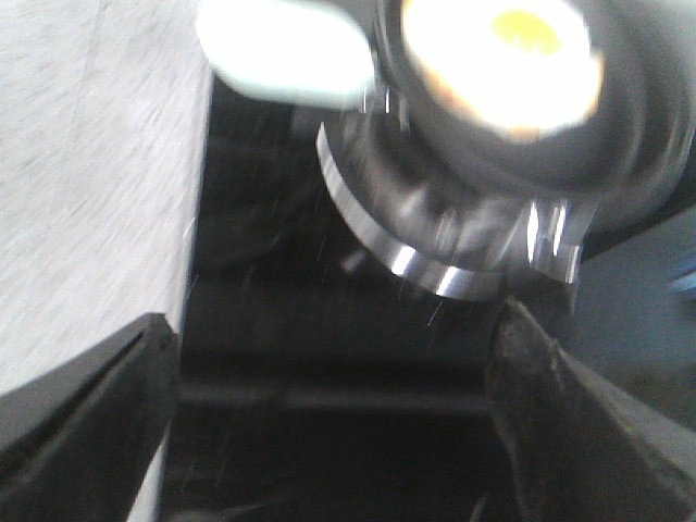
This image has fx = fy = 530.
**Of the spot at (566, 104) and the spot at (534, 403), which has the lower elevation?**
The spot at (566, 104)

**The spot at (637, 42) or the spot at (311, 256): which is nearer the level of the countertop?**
The spot at (311, 256)

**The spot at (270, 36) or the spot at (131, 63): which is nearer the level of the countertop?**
The spot at (131, 63)

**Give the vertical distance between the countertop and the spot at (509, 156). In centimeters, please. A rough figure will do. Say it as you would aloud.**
Seven centimetres

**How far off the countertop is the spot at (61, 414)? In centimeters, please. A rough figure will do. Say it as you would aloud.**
Eighteen centimetres

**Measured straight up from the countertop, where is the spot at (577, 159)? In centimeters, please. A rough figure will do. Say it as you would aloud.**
Seven centimetres

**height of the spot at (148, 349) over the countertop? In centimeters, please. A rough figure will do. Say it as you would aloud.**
Sixteen centimetres

